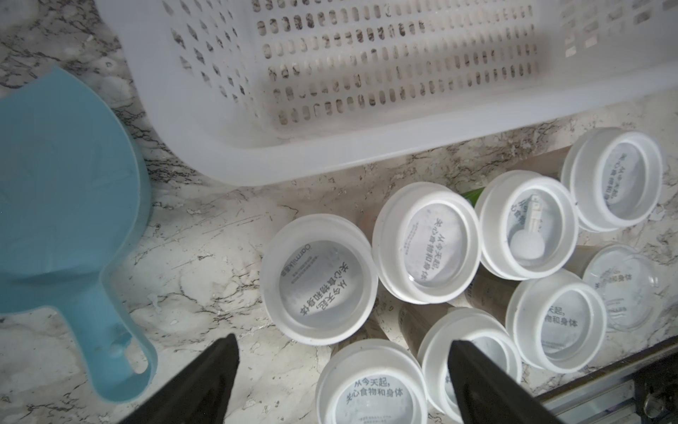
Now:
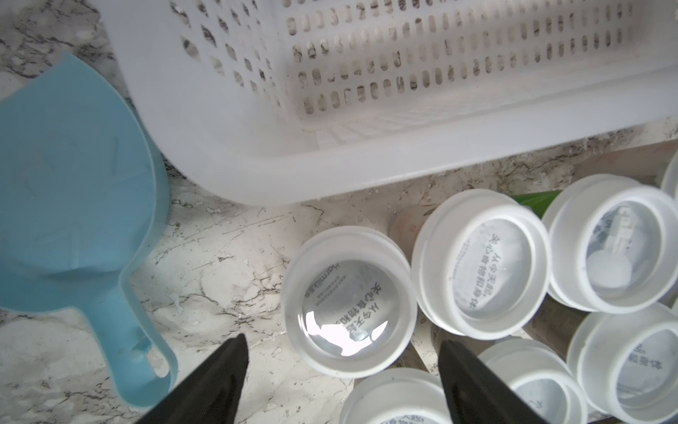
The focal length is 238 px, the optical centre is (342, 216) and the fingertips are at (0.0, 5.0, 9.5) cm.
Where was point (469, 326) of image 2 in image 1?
[420, 292]
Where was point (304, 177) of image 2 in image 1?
[280, 162]
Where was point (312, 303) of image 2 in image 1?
[288, 281]
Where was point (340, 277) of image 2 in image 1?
[312, 258]
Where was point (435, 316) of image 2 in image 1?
[393, 287]
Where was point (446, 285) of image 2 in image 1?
[398, 256]
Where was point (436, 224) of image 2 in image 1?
[390, 209]
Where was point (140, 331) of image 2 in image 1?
[120, 327]
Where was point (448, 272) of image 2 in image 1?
[400, 245]
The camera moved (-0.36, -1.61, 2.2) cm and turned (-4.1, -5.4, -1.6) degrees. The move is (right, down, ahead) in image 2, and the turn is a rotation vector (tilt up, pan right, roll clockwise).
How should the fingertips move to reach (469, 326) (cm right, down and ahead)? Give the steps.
Same point in image 1: (420, 292)
Lens distortion: small
Without the rotation = (420, 292) rotated by (4.1, 5.4, 1.6) degrees = (442, 278)
Parallax in y = 278 - 326 = -48 px
Pixels from centre = 278 - 216 = 62 px
Depth = (focal length · move down - pixels from centre · move ahead) / parallax = (238 · (-1.61) - 62 · 2.2) / (-48) = (-383.18 - 136.4) / (-48) = -519.58 / (-48) = 10.8 cm
Right of the camera ≈ 5.8 cm
Down from the camera ≈ 4.7 cm
From the fingertips = (right, down, depth) - fingertips = (5.8, 4.7, 10.8) - (0.0, 5.0, 9.5) = (5.8, -0.3, 1.3) cm
Between the fingers? no
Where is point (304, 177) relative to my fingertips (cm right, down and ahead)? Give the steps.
Same point in image 1: (280, 162)
Lens distortion: small
Without the rotation = (280, 162) rotated by (4.1, 5.4, 1.6) degrees = (304, 144)
Parallax in y = 144 - 177 = -33 px
Pixels from centre = 144 - 216 = -72 px
Depth = (focal length · move down - pixels from centre · move ahead) / parallax = (238 · (-1.61) - (-72) · 2.2) / (-33) = (-383.18 - (-158.4)) / (-33) = -224.78 / (-33) = 6.8 cm
Right of the camera = (x - centre x) · depth / focal length = (304 - 342) · 6.8 / 238 = -1.1 cm
Down from the camera = (y - centre y) · depth / focal length = (177 - 216) · 6.8 / 238 = -1.1 cm
From the fingertips = (right, down, depth) - fingertips = (-1.1, -1.1, 6.8) - (0.0, 5.0, 9.5) = (-1.1, -6.1, -2.7) cm
Between the fingers? no
